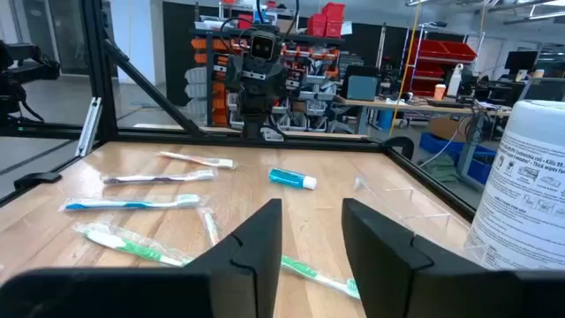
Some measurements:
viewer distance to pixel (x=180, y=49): 365cm.
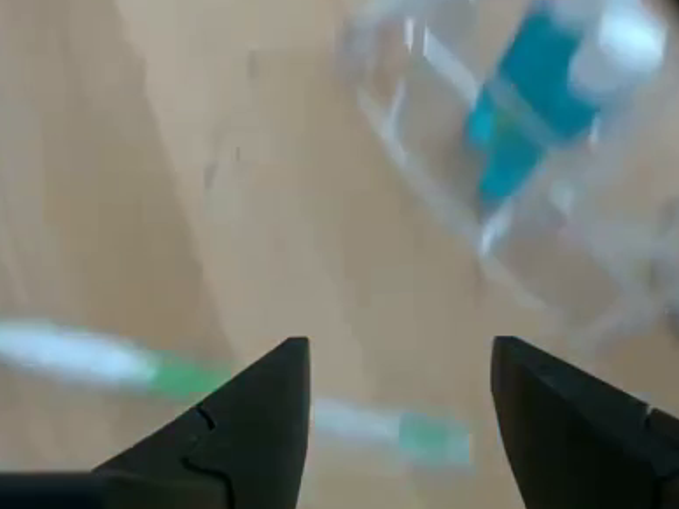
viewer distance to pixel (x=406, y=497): 20cm.
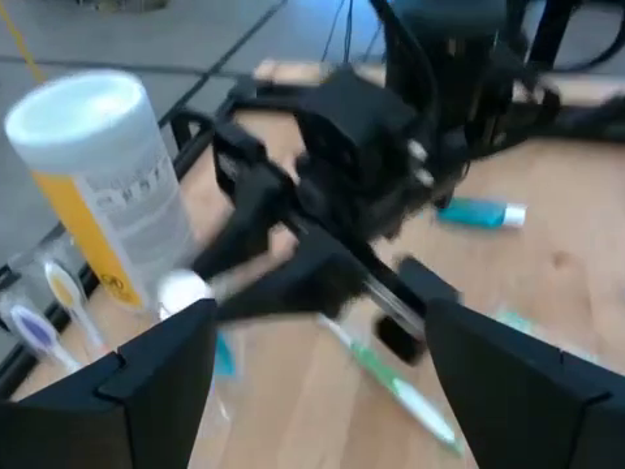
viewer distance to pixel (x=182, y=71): 273cm.
